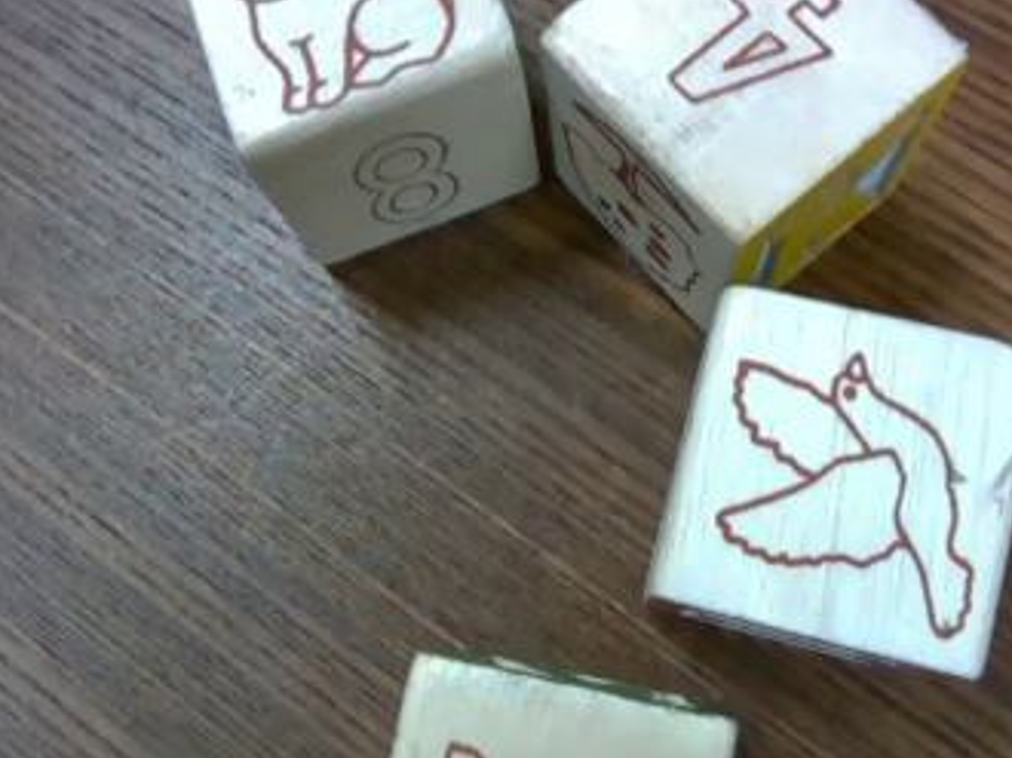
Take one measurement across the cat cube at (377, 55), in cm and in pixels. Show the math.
Physical size ≈ 3.0 cm
Endpoints: (223, 105), (506, 14)
Size in the image = √((506 − 223)² + (105 − 14)²) = 297 px
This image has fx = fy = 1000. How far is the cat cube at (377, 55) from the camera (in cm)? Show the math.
Depth = focal length × physical size / size in the image = 1000 × 3.0 / 297 = 10.1 cm
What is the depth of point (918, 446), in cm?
8.8
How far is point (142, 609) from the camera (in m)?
0.124
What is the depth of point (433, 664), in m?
0.090
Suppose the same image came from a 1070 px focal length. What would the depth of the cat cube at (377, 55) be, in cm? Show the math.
Depth = focal length × physical size / size in the image = 1070 × 3.0 / 297 = 10.8 cm
